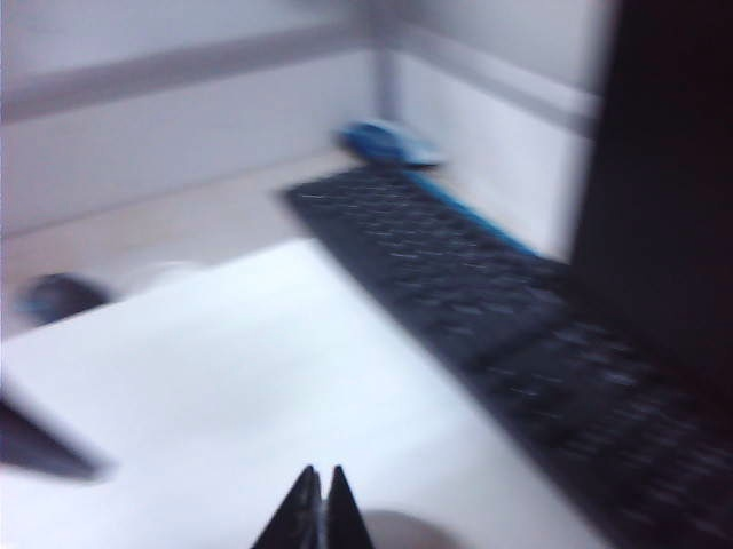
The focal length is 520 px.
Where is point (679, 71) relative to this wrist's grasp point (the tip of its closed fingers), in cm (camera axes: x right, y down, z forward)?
(13.4, -11.9, 11.7)

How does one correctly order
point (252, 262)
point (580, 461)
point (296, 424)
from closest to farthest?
point (580, 461) < point (296, 424) < point (252, 262)

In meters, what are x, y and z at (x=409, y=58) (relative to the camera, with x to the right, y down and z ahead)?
(0.046, -0.272, 0.663)

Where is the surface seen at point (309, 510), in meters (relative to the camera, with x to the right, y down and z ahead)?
(-0.010, 0.038, 0.083)

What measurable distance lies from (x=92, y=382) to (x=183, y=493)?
124 mm

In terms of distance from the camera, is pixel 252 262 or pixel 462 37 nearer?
pixel 252 262

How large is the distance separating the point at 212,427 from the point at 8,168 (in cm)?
42.4

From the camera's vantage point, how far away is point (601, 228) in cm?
28.5

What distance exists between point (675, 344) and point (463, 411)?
5.10 inches

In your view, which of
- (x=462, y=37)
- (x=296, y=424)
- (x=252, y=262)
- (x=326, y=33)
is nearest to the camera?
(x=296, y=424)

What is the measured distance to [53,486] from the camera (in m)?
0.313

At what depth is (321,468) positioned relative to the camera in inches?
12.36

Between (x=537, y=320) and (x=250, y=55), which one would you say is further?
(x=250, y=55)

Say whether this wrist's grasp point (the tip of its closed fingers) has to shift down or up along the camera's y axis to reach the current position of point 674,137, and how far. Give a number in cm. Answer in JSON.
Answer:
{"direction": "up", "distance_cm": 9.6}

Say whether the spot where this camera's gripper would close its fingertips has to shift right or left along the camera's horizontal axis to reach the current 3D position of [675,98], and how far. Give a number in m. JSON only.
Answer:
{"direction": "right", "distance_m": 0.136}

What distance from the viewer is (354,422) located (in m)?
0.338

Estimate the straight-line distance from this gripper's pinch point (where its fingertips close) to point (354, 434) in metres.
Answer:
0.244

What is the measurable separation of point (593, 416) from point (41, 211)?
2.013 feet

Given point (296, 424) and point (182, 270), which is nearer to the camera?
point (296, 424)

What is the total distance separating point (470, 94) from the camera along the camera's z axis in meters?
0.582

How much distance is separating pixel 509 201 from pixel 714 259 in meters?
0.356

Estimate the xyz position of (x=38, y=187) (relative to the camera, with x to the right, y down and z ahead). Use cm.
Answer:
(-37.7, -9.7, 58.9)

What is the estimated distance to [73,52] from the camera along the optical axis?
537 millimetres

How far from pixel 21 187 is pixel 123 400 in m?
0.360

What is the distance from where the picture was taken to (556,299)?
382mm

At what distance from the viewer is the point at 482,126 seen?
0.581 metres

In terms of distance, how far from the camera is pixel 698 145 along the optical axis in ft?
0.723
